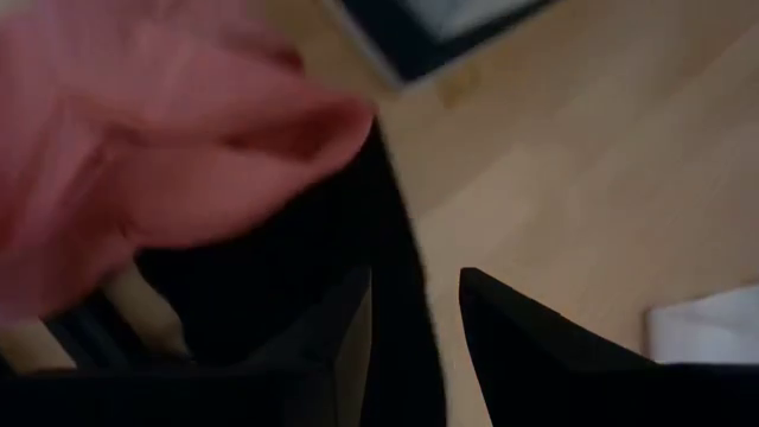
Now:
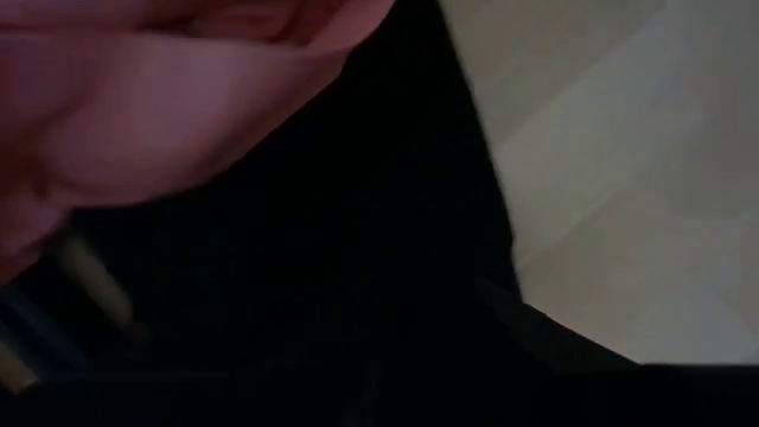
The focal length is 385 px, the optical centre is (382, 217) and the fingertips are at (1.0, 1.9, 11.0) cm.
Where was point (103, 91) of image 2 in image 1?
[183, 177]
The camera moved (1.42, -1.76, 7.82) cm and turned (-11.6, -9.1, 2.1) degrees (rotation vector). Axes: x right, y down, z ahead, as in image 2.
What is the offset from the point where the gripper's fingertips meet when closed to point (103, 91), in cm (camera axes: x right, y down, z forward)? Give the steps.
In image 1: (183, 177)
Lens distortion: small
Corrected for the turn = (183, 177) rotated by (11.6, 9.1, -2.1) degrees = (247, 107)
Disparity in x = 247 − 103 = 144 px
Pixels from centre = 247 − 382 = -135 px
Depth = (focal length × move right − pixels from centre × move ahead) / disparity = (385 × 1.42 − (-135) × 7.82) / 144 = (546.7 − (-1055.7)) / 144 = 1602.4 / 144 = 11.1 cm
Right of the camera = (x − centre x) × depth / focal length = (103 − 382) × 11.1 / 385 = -8.0 cm
Down from the camera = (y − centre y) × depth / focal length = (91 − 217) × 11.1 / 385 = -3.6 cm
Offset = (right, down, depth) − fingertips = (-8.0, -3.6, 11.1) − (1.0, 1.9, 11.0) = (-9.0, -5.5, 0.1) cm
Between the fingers? no
